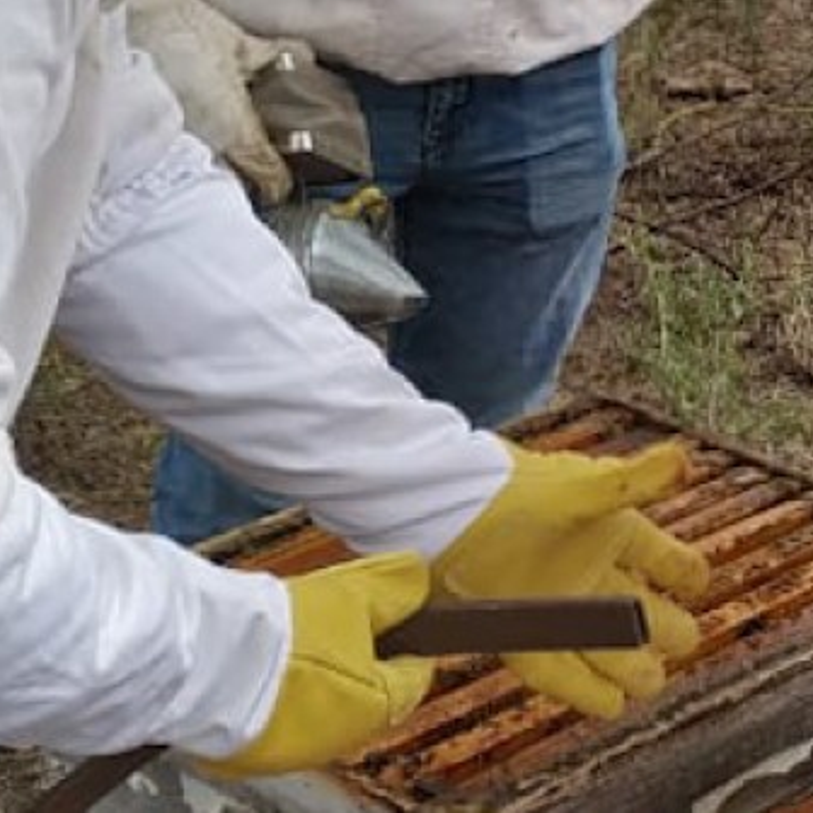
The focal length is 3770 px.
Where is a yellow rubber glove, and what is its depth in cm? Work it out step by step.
Pixel: (584, 560)
Opposite edges: (514, 448), (656, 693)
Apparent span = √((656 − 514)² + (693 − 448)²) = 283 px
Actual span ≈ 17.9 cm
Depth = focal length × actual span ÷ apparent span = 3770 × 17.9 ÷ 283 = 238.5 cm
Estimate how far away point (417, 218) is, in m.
3.129
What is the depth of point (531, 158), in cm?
304.4
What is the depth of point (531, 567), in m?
2.388
